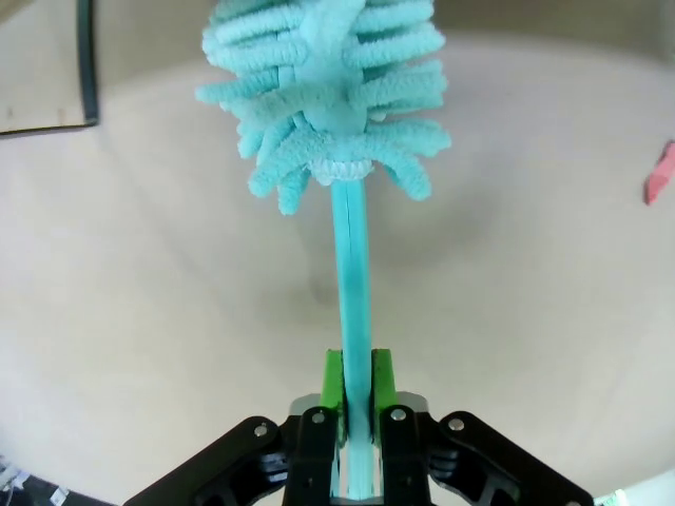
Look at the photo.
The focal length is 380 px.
The distance from the camera to point 527,124 is 166 millimeters.
In the comparison between point 520,104 and point 435,466, the closer to the camera is point 435,466.
The camera is separated from point 76,316 by 265 millimeters.
The depth of point 81,415 is 318 millimeters.
The photo places point 309,489 at a depth of 76 millimeters.
From where the picture was taken, point 526,81 is about 159 millimeters away.
